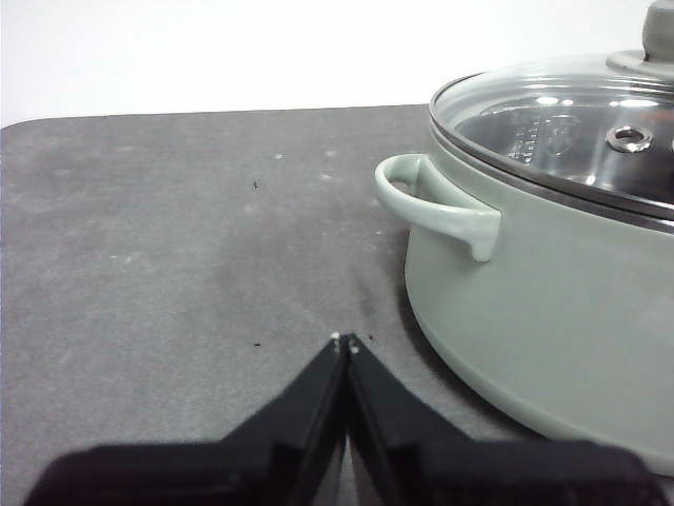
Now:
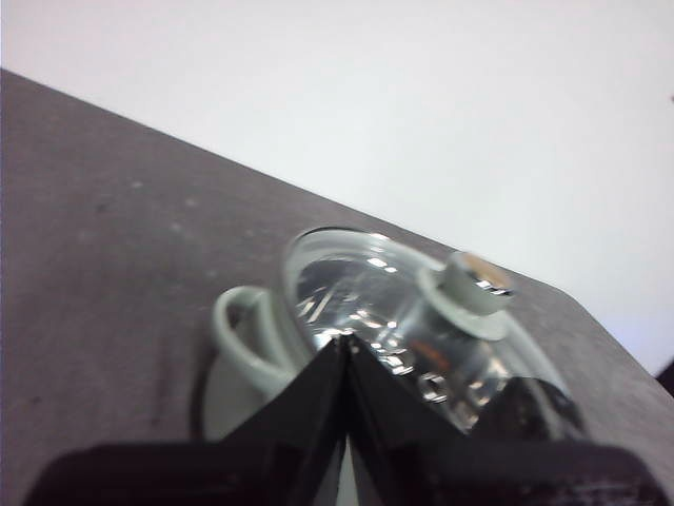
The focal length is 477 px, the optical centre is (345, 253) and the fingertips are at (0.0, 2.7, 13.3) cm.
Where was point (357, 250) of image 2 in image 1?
[516, 95]
